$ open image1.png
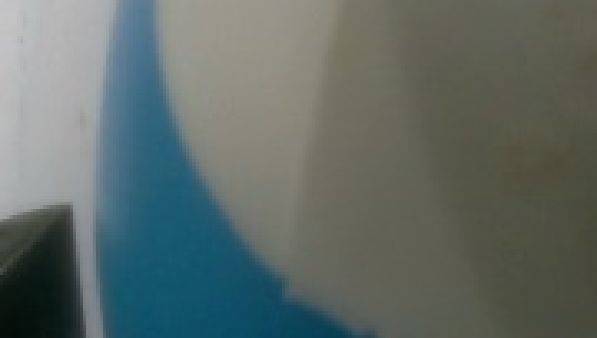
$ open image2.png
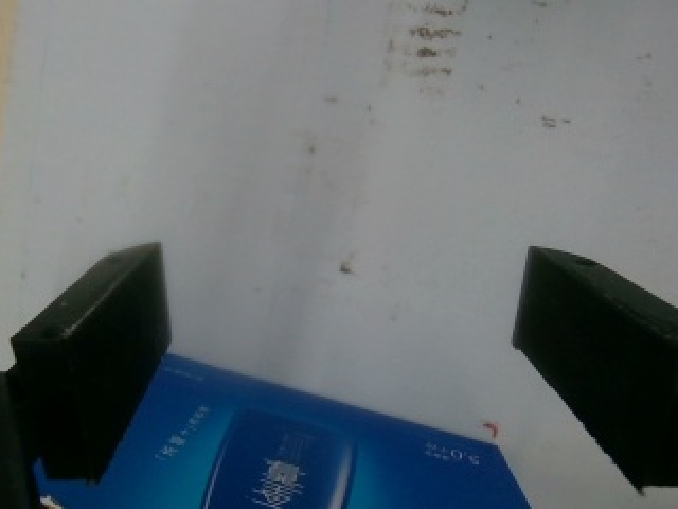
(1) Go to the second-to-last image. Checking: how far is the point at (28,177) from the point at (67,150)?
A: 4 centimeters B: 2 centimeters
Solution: B
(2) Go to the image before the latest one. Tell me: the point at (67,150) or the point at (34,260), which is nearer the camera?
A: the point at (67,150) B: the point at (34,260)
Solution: B
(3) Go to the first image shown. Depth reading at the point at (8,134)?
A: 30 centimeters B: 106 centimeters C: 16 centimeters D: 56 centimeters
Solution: A
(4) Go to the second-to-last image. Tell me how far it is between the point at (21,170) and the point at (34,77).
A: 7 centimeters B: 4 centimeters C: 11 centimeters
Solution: B
